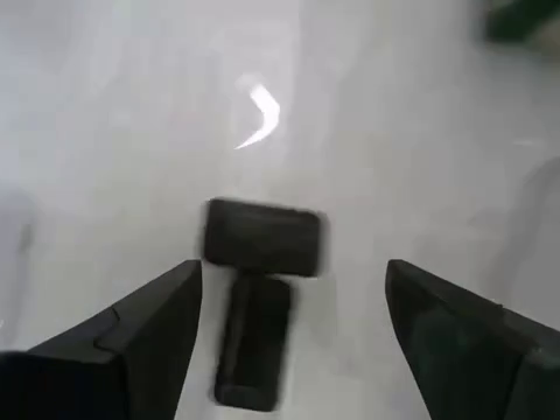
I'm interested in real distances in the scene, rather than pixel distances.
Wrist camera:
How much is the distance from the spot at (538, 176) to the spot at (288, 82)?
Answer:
0.205 meters
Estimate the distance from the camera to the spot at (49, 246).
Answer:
0.244 meters
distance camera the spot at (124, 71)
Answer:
0.264 meters
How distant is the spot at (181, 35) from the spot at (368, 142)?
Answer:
0.158 meters
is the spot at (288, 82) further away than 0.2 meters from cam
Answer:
yes
